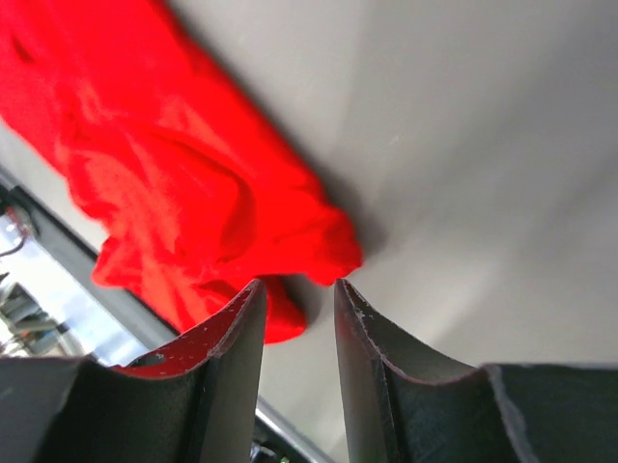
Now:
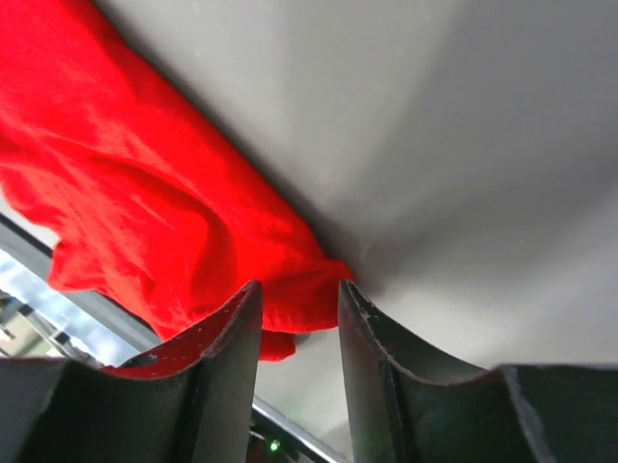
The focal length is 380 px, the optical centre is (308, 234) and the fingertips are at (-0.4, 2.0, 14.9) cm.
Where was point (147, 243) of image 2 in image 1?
[185, 208]
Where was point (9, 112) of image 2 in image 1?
[91, 103]
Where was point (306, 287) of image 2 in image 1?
[314, 235]
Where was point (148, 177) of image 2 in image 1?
[192, 149]
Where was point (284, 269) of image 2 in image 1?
[296, 222]
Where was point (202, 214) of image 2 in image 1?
[233, 177]
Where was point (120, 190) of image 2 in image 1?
[170, 160]
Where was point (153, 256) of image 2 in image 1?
[188, 221]
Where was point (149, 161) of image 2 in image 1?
[195, 132]
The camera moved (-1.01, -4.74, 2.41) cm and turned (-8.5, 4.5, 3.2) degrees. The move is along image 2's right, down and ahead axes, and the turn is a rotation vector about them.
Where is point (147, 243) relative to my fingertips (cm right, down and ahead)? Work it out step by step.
Match in image 1: (185, 208)
Lens distortion: small
Without the rotation = (185, 208) rotated by (8.5, -4.5, -3.2) degrees = (145, 157)
Disparity in y = 157 - 243 = -86 px
Pixels from centre = 157 - 234 = -77 px
Depth = (focal length * move down - pixels from centre * move ahead) / disparity = (380 * (-4.74) - (-77) * 2.41) / (-86) = (-1801.2 - (-185.57)) / (-86) = -1615.63 / (-86) = 18.8 cm
Right of the camera = (x - centre x) * depth / focal length = (147 - 308) * 18.8 / 380 = -8.0 cm
Down from the camera = (y - centre y) * depth / focal length = (243 - 234) * 18.8 / 380 = 0.4 cm
Offset = (right, down, depth) - fingertips = (-8.0, 0.4, 18.8) - (-0.4, 2.0, 14.9) = (-7.6, -1.6, 3.9) cm
Between the fingers? no
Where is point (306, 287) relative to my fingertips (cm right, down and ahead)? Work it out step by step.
Match in image 1: (314, 235)
Lens distortion: small
Without the rotation = (314, 235) rotated by (8.5, -4.5, -3.2) degrees = (282, 179)
Disparity in y = 179 - 287 = -108 px
Pixels from centre = 179 - 234 = -55 px
Depth = (focal length * move down - pixels from centre * move ahead) / disparity = (380 * (-4.74) - (-55) * 2.41) / (-108) = (-1801.2 - (-132.55)) / (-108) = -1668.65 / (-108) = 15.5 cm
Right of the camera = (x - centre x) * depth / focal length = (306 - 308) * 15.5 / 380 = -0.1 cm
Down from the camera = (y - centre y) * depth / focal length = (287 - 234) * 15.5 / 380 = 2.2 cm
Offset = (right, down, depth) - fingertips = (-0.1, 2.2, 15.5) - (-0.4, 2.0, 14.9) = (0.3, 0.2, 0.6) cm
Between the fingers? yes
